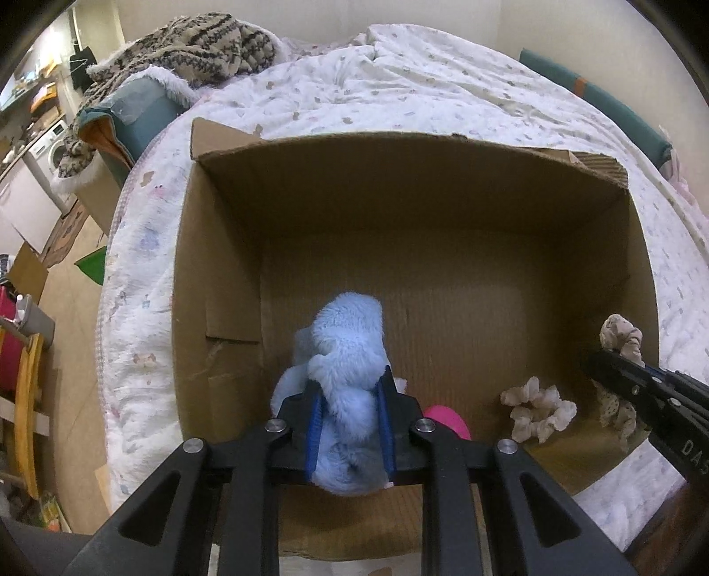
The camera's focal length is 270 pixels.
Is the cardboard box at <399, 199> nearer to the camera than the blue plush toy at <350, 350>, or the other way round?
the blue plush toy
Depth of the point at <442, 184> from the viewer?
13.7 centimetres
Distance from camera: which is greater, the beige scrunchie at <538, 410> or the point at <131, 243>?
the point at <131, 243>
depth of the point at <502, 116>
47.2 centimetres
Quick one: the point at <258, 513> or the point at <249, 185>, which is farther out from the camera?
the point at <249, 185>
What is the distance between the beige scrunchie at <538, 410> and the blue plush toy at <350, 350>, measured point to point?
16.3 centimetres
